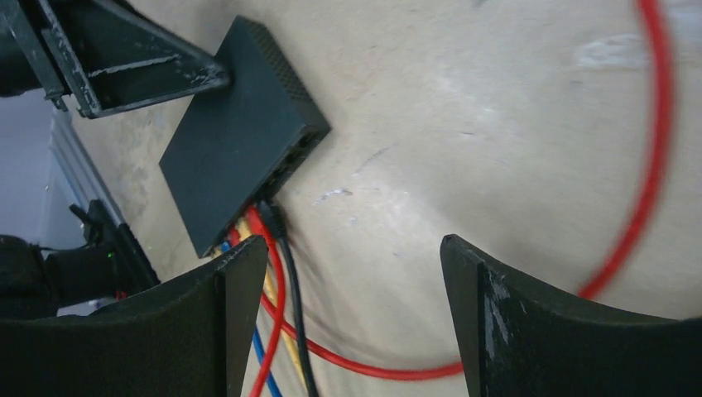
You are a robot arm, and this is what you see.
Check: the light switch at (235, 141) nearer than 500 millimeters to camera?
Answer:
Yes.
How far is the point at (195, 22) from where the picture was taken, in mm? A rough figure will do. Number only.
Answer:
307
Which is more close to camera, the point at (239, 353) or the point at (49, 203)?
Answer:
point at (239, 353)
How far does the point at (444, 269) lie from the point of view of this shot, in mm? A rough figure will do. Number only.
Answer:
144
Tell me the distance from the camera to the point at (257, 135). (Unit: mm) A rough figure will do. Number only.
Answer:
236
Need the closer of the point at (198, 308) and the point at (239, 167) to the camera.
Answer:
point at (198, 308)
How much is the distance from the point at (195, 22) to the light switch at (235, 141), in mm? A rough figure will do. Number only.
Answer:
137
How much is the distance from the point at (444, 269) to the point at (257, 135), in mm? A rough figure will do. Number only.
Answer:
154
